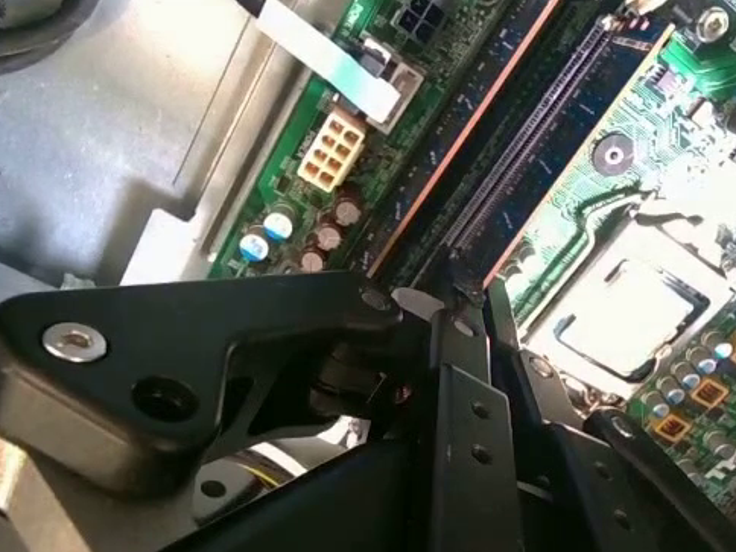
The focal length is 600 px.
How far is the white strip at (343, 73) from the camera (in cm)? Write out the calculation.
True span ≈ 3.7 cm
Edges: (261, 12), (392, 109)
Span in the image = √((392 − 261)² + (109 − 12)²) = 163 px
Distance = focal length × true span ÷ span in the image = 600 × 3.7 ÷ 163 = 13.6 cm
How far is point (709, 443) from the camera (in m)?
0.228
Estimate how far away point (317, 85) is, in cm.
15.7
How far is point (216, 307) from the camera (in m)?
0.088
